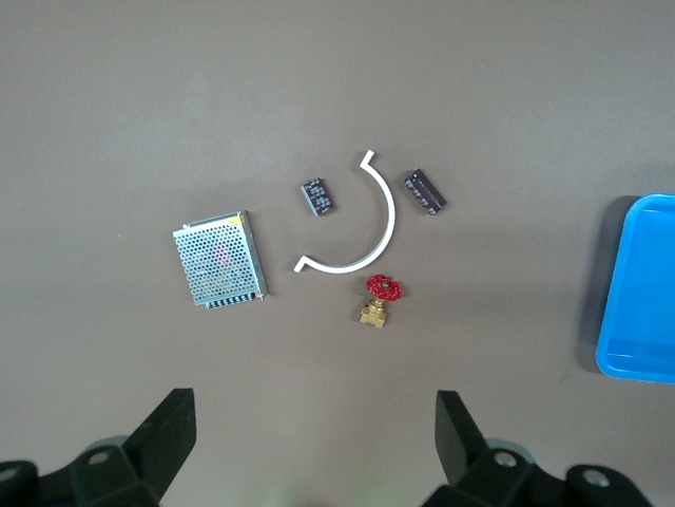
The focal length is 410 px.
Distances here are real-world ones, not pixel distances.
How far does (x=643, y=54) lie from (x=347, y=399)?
0.635m

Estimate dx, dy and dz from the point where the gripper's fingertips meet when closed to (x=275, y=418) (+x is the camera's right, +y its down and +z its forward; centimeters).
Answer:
(-9.4, 19.6, 49.1)

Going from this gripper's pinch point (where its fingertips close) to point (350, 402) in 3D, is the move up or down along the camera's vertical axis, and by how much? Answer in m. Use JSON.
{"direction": "down", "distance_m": 0.166}

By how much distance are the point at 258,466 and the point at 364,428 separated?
0.620ft

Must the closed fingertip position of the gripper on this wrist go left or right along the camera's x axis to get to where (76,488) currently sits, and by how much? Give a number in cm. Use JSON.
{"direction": "left", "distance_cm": 5.1}

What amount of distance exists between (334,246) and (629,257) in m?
0.422

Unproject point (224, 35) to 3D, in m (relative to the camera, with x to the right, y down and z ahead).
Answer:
(-0.159, -0.303, 0.553)

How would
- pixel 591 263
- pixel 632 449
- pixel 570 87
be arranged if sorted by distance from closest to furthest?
pixel 570 87
pixel 591 263
pixel 632 449

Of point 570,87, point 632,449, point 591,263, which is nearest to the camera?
point 570,87

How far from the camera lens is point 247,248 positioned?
1.868 ft

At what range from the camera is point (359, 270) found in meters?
0.604

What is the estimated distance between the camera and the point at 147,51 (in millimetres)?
561

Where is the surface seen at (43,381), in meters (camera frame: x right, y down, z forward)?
(-0.484, 0.202, 0.660)

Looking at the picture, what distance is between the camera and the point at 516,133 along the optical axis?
559 millimetres

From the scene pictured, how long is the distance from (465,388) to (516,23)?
52.0 cm

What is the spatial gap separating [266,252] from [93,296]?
283mm

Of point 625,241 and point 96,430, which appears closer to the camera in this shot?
point 625,241

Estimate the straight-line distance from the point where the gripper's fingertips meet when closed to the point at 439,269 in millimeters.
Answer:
463

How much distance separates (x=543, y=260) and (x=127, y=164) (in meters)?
0.620

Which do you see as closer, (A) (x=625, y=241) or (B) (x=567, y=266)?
(A) (x=625, y=241)

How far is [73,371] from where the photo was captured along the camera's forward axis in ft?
2.150

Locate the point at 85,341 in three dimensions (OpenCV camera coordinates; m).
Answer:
(-0.405, 0.133, 0.645)

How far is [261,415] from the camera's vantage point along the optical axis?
2.149ft

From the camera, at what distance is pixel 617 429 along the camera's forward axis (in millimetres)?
631

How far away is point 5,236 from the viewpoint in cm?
61.8

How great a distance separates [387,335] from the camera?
0.620 meters
